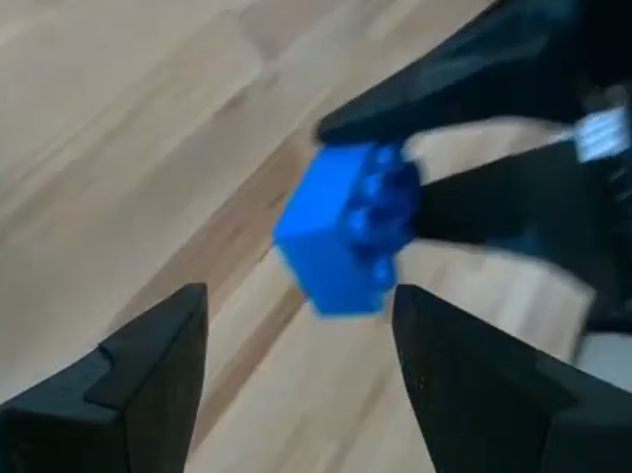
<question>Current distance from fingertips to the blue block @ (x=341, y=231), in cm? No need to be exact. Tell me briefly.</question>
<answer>The blue block @ (x=341, y=231) is located 4 cm from the end effector's fingertips.</answer>
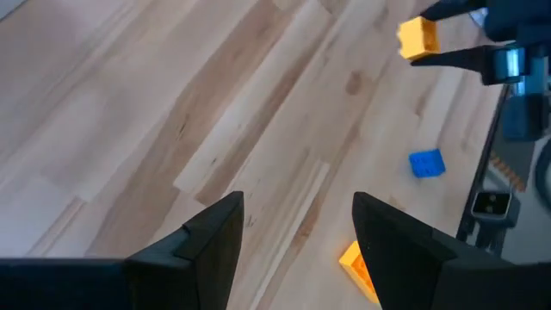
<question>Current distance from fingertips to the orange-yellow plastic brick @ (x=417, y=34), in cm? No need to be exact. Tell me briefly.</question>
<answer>The orange-yellow plastic brick @ (x=417, y=34) is located 19 cm from the end effector's fingertips.</answer>
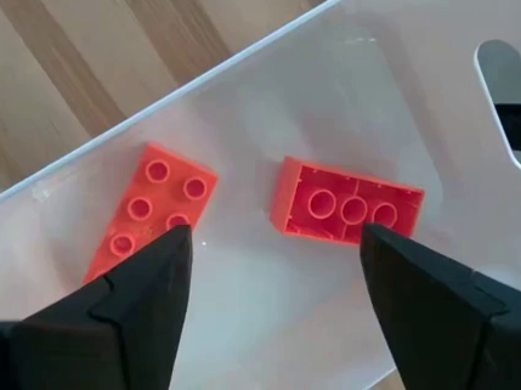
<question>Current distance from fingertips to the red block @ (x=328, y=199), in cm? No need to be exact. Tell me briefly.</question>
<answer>The red block @ (x=328, y=199) is located 7 cm from the end effector's fingertips.</answer>
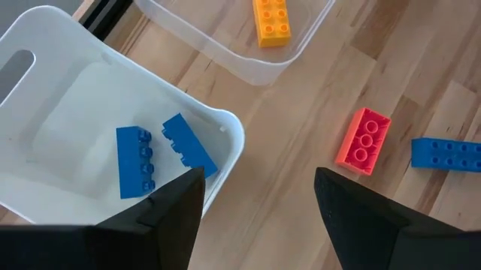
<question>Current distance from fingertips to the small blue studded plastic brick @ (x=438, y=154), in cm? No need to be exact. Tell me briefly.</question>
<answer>The small blue studded plastic brick @ (x=438, y=154) is located 24 cm from the end effector's fingertips.</answer>
